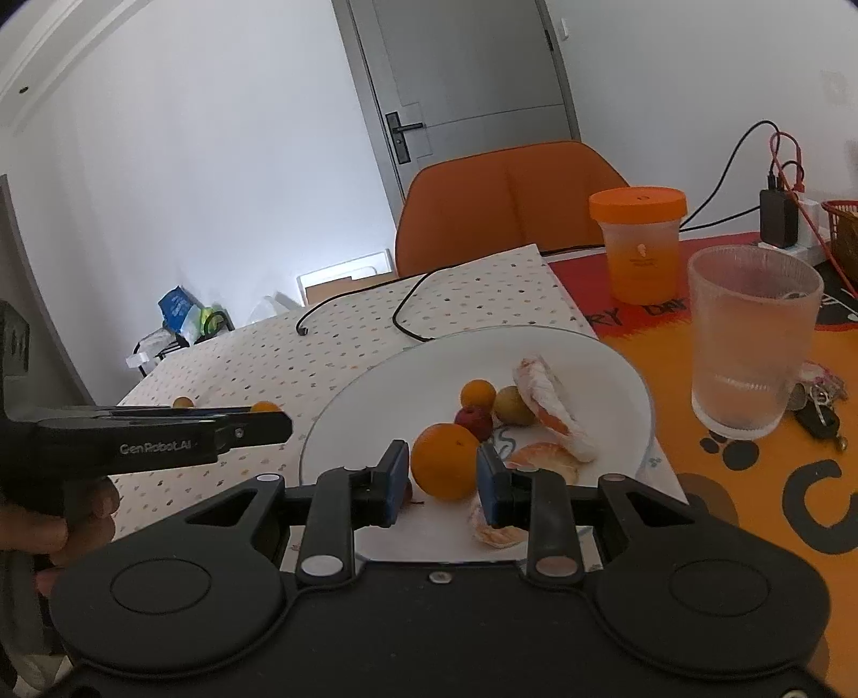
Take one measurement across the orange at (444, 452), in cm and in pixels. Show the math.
True size ≈ 4.0 cm
Opposite edges: (441, 499), (447, 423)
Apparent size = √((447 − 441)² + (499 − 423)²) = 76 px
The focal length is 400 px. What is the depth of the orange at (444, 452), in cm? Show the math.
Depth = focal length × true size ÷ apparent size = 400 × 4.0 ÷ 76 = 21.1 cm
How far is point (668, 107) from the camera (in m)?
0.757
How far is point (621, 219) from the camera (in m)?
0.319
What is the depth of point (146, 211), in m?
1.582
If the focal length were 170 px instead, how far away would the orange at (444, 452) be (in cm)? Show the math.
Depth = focal length × true size ÷ apparent size = 170 × 4.0 ÷ 76 = 8.9 cm
